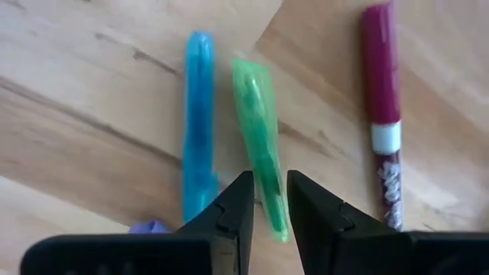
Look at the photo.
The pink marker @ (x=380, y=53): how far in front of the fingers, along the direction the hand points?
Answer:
Around 0.5 centimetres.
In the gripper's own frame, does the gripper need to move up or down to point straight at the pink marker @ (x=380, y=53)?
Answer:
Up.
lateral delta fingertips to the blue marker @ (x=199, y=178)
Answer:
Left: 3.1 centimetres.
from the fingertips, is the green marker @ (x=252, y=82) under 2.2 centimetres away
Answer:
No.
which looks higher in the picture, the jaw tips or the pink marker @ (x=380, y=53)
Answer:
The pink marker @ (x=380, y=53).
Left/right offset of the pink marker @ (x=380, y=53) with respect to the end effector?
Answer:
Right: 4.1 centimetres.
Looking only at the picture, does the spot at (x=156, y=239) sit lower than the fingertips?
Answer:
Yes.
